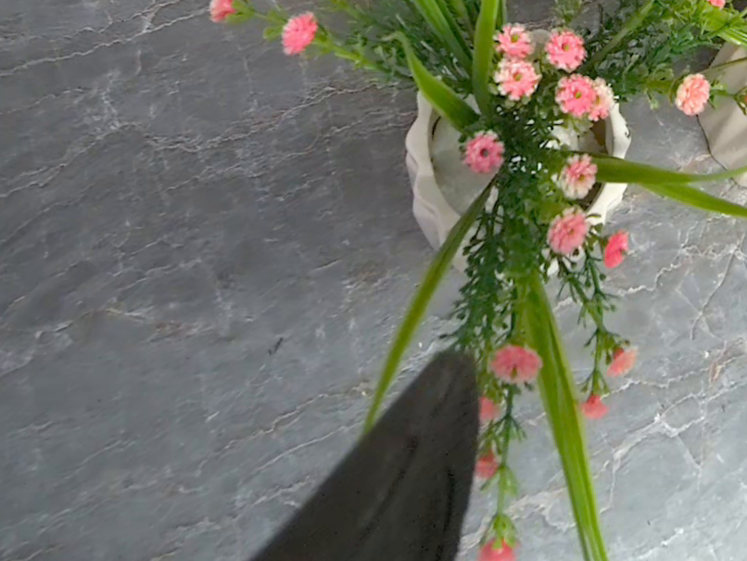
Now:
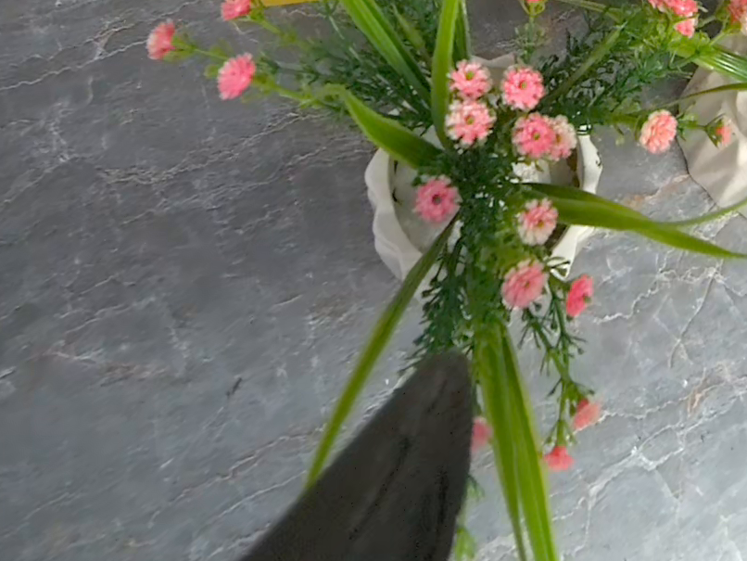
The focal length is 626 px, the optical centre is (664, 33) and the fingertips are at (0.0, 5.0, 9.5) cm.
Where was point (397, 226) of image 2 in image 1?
[436, 190]
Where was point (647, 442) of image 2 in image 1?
[670, 410]
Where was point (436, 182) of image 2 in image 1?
[483, 136]
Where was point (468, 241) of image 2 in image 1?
[507, 200]
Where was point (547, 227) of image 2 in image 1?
[587, 182]
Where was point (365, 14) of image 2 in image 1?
out of view
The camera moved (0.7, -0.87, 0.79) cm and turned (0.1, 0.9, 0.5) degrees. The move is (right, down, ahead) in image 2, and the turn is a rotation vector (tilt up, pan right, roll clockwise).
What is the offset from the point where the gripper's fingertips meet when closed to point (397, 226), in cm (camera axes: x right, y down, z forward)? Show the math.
Match in image 1: (436, 190)
Lens distortion: small
Corrected for the turn = (436, 190) rotated by (-0.1, -0.9, -0.5) degrees = (426, 194)
Parallax in y = 194 - 226 = -32 px
Pixels from centre = 194 - 33 = 161 px
Depth = (focal length × move down - pixels from centre × move ahead) / parallax = (626 × (-0.87) - 161 × 0.79) / (-32) = (-544.62 - 127.19) / (-32) = -671.81 / (-32) = 21.0 cm
Right of the camera ≈ -9.0 cm
Down from the camera ≈ 6.1 cm
Offset = (right, down, depth) - fingertips = (-9.0, 6.1, 21.0) - (0.0, 5.0, 9.5) = (-9.0, 1.1, 11.5) cm
Would the fingertips close on that exact spot? no
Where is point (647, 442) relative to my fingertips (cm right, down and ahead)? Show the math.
Match in image 1: (670, 410)
Lens distortion: small
Corrected for the turn = (670, 410) rotated by (-0.1, -0.9, -0.5) degrees = (663, 411)
Parallax in y = 411 - 442 = -31 px
Pixels from centre = 411 - 33 = 378 px
Depth = (focal length × move down - pixels from centre × move ahead) / parallax = (626 × (-0.87) - 378 × 0.79) / (-31) = (-544.62 - 298.62) / (-31) = -843.24 / (-31) = 27.2 cm
Right of the camera ≈ -0.8 cm
Down from the camera ≈ 16.7 cm
Offset = (right, down, depth) - fingertips = (-0.8, 16.7, 27.2) - (0.0, 5.0, 9.5) = (-0.8, 11.7, 17.7) cm
Would the fingertips close on that exact spot? no
